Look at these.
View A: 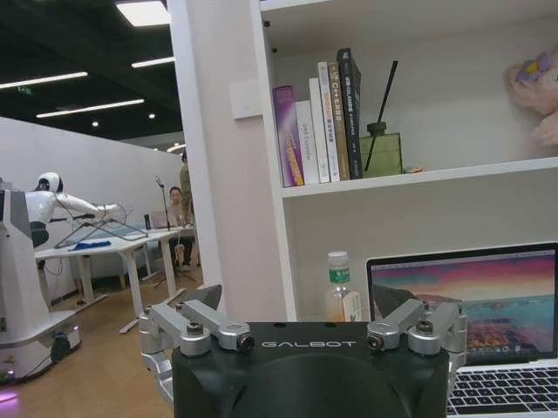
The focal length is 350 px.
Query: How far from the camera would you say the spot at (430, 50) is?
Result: approximately 0.82 metres
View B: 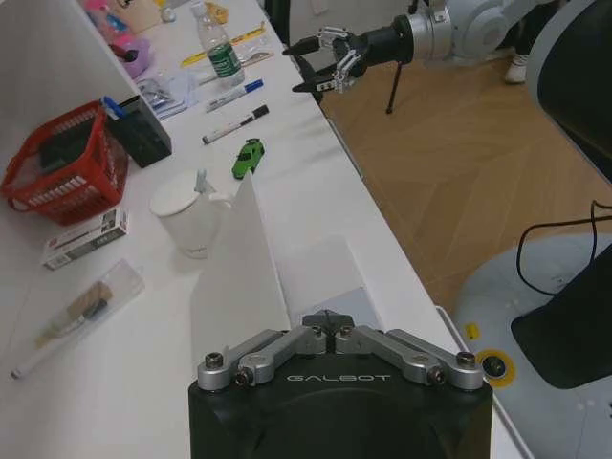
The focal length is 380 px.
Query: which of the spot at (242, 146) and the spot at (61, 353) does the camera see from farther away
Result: the spot at (242, 146)
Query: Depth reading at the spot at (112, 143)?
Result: approximately 0.74 metres
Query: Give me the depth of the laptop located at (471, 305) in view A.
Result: approximately 0.56 metres
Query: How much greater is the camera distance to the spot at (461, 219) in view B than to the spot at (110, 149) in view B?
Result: approximately 0.65 metres
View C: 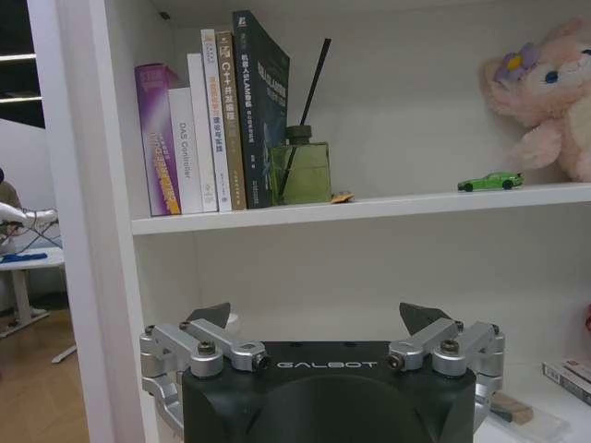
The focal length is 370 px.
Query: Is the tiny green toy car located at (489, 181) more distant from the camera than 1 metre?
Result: no
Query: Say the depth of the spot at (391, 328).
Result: approximately 0.70 metres
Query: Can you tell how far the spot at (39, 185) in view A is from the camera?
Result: approximately 2.73 metres
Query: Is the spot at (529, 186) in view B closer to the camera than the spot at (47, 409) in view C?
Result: yes
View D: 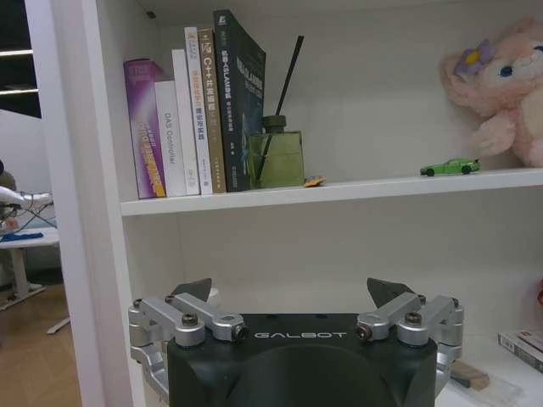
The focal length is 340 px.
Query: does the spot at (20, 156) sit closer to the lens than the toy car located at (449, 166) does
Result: no
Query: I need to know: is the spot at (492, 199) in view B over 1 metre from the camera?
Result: yes
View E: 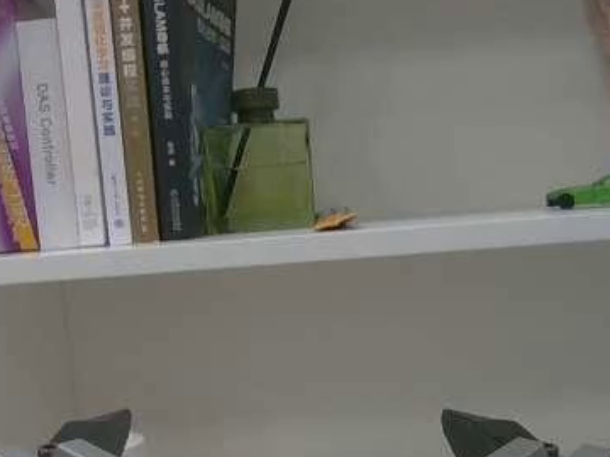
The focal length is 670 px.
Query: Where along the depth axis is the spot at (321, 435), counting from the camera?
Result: approximately 0.69 metres
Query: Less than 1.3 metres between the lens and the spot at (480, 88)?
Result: yes
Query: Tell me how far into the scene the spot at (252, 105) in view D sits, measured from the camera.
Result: approximately 0.58 metres
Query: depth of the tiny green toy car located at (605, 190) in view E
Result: approximately 0.52 metres
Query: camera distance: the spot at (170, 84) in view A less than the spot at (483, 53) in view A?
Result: no
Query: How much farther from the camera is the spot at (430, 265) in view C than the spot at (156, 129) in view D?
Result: 0.19 metres
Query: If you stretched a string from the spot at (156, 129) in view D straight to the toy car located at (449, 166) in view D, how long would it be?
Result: approximately 0.44 metres
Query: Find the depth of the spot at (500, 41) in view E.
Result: approximately 0.68 metres
